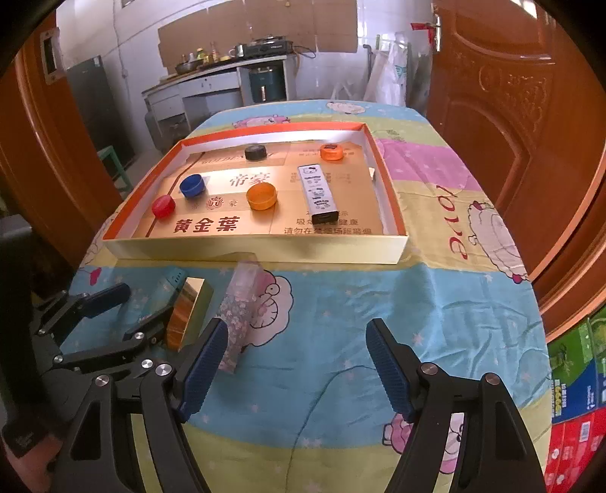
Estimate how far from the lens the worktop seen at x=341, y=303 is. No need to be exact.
approximately 16 centimetres
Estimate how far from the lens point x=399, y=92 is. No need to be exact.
approximately 100 centimetres
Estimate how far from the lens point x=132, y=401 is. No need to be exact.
approximately 6 centimetres
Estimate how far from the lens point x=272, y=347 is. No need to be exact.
approximately 15 centimetres
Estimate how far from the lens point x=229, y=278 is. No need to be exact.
approximately 18 centimetres
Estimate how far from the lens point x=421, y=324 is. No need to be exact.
approximately 14 centimetres
